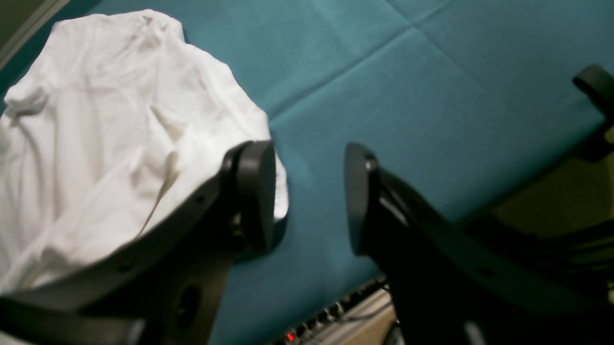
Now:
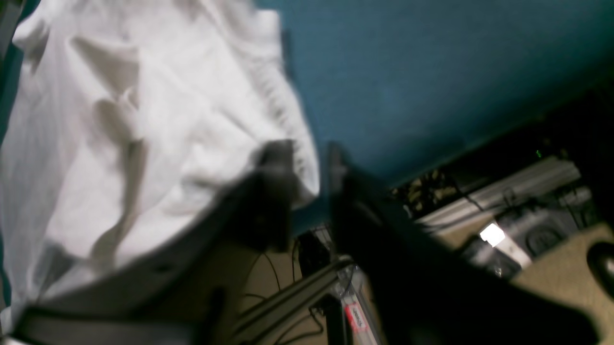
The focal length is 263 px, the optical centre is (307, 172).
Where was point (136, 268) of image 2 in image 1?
on the gripper
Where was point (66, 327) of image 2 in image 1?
on the gripper
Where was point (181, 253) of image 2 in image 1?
on the gripper
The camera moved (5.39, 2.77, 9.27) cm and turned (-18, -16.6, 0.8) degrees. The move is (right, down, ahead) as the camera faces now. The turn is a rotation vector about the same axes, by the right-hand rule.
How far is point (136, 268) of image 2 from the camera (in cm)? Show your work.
Same point in image 1: it moves with the camera, so can't triangulate
Estimated depth ≈ 5.5 cm
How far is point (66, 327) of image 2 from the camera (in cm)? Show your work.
Same point in image 1: it moves with the camera, so can't triangulate
Estimated depth ≈ 3.9 cm
